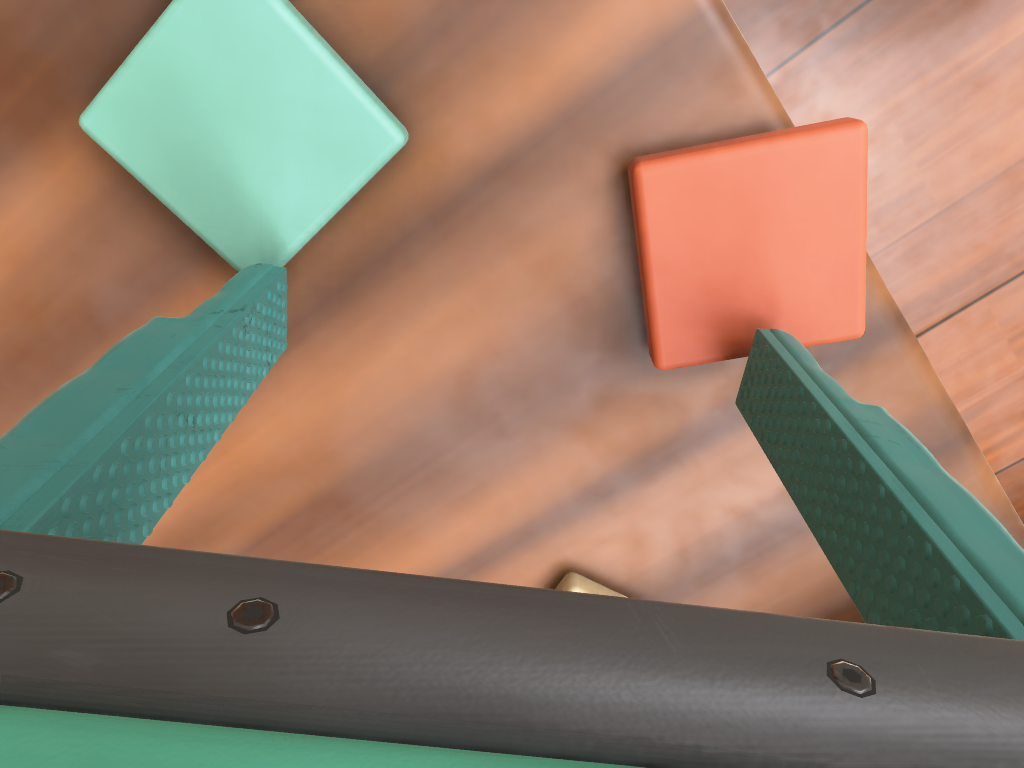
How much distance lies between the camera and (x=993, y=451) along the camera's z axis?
110.5cm

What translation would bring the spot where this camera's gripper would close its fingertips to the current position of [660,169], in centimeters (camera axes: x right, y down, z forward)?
(3.7, -4.4, -1.2)

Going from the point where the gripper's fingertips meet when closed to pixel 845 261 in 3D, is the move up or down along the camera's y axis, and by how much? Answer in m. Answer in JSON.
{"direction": "up", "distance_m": 0.021}

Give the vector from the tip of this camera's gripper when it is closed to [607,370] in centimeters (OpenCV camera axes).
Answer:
(2.8, 0.9, 2.6)

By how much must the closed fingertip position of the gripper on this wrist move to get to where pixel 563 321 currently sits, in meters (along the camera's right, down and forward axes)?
(0.014, -0.006, 0.019)

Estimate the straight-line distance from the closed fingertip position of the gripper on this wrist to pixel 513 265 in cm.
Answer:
2.5

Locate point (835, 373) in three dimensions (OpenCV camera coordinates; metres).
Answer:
(0.102, -0.003, 0.233)

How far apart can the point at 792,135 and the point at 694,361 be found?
2.61 inches

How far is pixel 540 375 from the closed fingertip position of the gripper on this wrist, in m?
0.029

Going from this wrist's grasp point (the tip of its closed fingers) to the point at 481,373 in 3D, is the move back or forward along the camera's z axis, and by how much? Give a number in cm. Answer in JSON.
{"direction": "forward", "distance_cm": 2.6}

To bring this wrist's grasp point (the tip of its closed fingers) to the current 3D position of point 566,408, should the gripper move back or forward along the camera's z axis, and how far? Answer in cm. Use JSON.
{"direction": "forward", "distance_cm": 3.1}

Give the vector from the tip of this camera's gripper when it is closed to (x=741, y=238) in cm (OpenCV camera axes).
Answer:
(6.1, -2.7, -0.5)

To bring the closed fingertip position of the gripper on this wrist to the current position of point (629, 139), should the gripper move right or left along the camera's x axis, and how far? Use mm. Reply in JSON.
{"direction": "right", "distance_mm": 30}

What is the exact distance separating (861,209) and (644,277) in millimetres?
60

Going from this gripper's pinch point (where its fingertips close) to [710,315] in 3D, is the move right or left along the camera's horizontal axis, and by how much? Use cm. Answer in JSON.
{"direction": "right", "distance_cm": 5.5}

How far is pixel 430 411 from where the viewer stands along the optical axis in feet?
0.787

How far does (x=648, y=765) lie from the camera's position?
0.064 m

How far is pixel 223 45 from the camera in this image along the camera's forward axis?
18.4cm

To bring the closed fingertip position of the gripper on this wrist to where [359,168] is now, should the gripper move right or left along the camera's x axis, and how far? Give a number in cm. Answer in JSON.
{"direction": "left", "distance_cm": 4.2}

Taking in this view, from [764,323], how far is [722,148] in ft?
0.169
